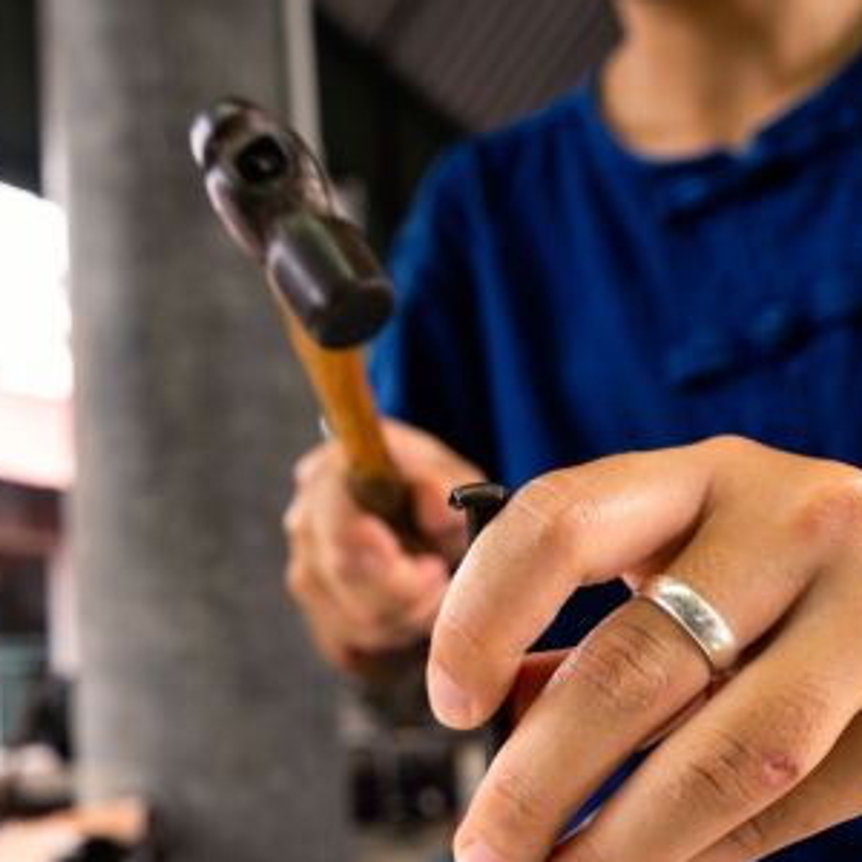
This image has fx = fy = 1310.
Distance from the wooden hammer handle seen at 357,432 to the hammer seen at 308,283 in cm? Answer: 12.6 cm.
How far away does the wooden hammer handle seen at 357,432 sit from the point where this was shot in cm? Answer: 48.7 cm.
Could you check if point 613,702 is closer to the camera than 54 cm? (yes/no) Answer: Yes.
